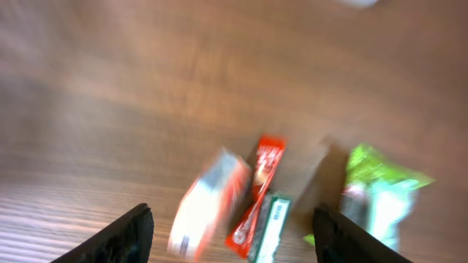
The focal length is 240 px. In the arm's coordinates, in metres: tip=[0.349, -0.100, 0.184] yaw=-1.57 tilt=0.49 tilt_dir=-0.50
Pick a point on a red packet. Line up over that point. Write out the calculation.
Red packet: at (272, 145)
Going straight down, the gripper lands at: (192, 155)
Gap right in the picture ~ 0.098 m
Gap up in the picture ~ 0.011 m
Picture right, in the arm's axes = (cos(yaw), sin(yaw)) = (cos(-1.57), sin(-1.57)) = (0.001, -1.000)
Picture up, in the arm's axes = (-sin(yaw), cos(yaw)) = (1.000, 0.001)
Move = gap right * picture right + gap up * picture up = 0.098 * (0.001, -1.000) + 0.011 * (1.000, 0.001) = (0.011, -0.098) m
Goal = tip + move = (0.349, -0.100) + (0.011, -0.098) = (0.360, -0.198) m
Distance to move = sqrt(0.011**2 + (-0.098)**2) = 0.099 m
Already lined up (within 0.02 m)? 0.099 >= 0.02, so no
